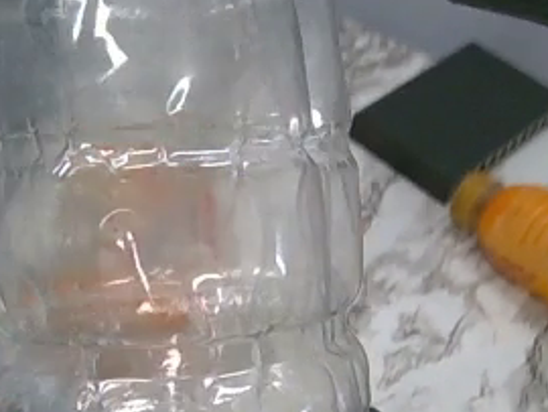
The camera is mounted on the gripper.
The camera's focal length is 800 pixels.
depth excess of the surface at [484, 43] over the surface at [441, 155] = 0.123 m
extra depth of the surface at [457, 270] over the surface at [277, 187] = 0.471 m
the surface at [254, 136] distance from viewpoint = 0.106 m
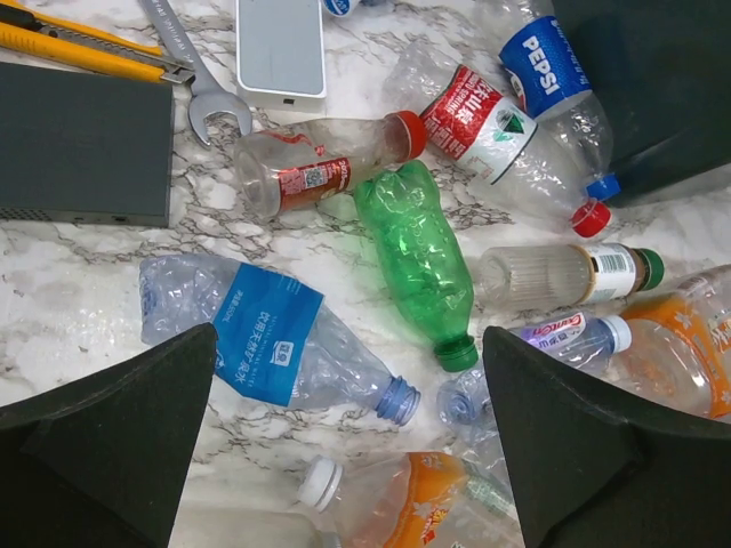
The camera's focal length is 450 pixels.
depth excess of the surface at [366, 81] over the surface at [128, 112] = 0.092 m
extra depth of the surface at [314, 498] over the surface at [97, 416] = 0.186 m
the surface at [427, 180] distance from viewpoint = 0.320 m
